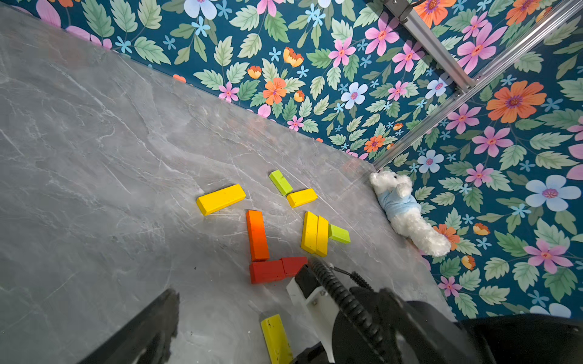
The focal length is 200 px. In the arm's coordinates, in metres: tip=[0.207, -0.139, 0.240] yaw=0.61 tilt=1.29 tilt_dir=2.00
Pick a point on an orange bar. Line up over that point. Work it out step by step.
Orange bar: at (257, 235)
Going straight down, the gripper lands at: (177, 356)
Gap right in the picture: about 0.079 m
Gap up in the picture: about 0.165 m
Picture right, in the arm's axes = (cos(yaw), sin(yaw)) = (cos(0.61), sin(0.61)) = (0.820, 0.573)
Picture up, in the arm's axes = (-sin(yaw), cos(yaw)) = (-0.573, 0.820)
Move = gap right * picture right + gap up * picture up = 0.079 * (0.820, 0.573) + 0.165 * (-0.573, 0.820) = (-0.030, 0.181) m
Goal = tip + move = (0.207, -0.139) + (-0.030, 0.181) = (0.177, 0.042) m
Distance to move = sqrt((-0.030)^2 + 0.181^2) = 0.183 m
Lined up before moving (within 0.02 m)? 0.183 >= 0.02, so no
